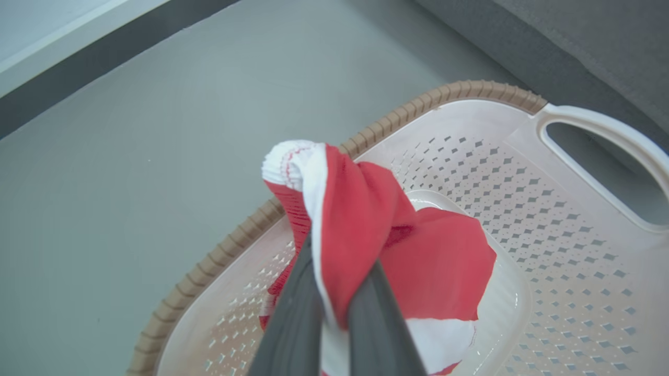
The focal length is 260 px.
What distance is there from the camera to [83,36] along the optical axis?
30.4cm

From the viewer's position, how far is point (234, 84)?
0.340 meters

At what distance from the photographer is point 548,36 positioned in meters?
0.237

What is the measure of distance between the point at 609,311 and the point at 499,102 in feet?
0.569

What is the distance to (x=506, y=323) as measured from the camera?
0.799 ft

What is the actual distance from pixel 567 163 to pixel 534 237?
0.078 m

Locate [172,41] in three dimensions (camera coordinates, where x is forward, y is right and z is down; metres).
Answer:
(0.352, -0.236, -0.228)

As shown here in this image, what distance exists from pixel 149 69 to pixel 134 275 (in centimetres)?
27.5

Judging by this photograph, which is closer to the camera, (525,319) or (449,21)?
(525,319)

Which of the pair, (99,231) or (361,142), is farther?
(99,231)

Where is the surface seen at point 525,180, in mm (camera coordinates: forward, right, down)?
(210, 160, -16)

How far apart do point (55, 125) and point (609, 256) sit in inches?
23.52

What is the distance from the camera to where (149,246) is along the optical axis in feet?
0.913

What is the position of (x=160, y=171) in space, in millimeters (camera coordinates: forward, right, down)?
(302, -213, -34)

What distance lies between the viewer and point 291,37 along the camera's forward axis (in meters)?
0.366

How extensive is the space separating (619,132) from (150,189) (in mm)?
419

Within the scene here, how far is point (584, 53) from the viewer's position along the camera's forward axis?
0.729ft

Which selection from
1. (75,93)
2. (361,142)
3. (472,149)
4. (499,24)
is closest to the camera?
(361,142)

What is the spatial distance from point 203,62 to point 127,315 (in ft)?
1.076

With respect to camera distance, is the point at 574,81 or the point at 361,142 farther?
the point at 574,81

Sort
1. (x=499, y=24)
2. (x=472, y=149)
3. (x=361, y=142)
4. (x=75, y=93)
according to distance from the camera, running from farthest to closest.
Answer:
(x=75, y=93)
(x=499, y=24)
(x=472, y=149)
(x=361, y=142)

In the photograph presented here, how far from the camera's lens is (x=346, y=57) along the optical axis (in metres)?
0.362

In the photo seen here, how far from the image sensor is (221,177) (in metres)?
0.305
